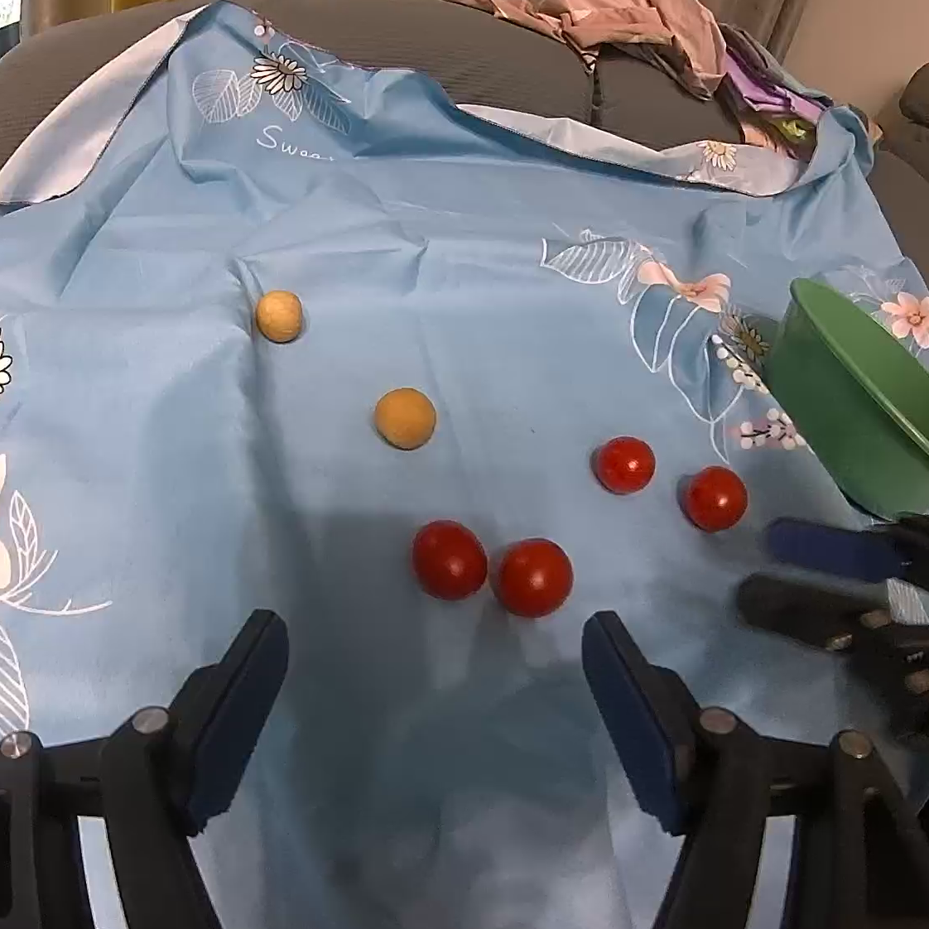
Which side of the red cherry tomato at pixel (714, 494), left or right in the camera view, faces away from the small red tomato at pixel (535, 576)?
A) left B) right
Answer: B) right
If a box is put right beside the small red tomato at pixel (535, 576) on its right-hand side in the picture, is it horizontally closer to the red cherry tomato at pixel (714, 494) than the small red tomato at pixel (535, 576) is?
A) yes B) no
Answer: A) yes
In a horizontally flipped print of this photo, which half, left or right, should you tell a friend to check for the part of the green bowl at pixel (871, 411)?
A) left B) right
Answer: A) left
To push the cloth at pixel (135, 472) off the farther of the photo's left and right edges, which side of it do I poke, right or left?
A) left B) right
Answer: A) left
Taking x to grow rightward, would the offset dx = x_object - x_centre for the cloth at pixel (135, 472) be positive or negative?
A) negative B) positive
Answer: A) negative
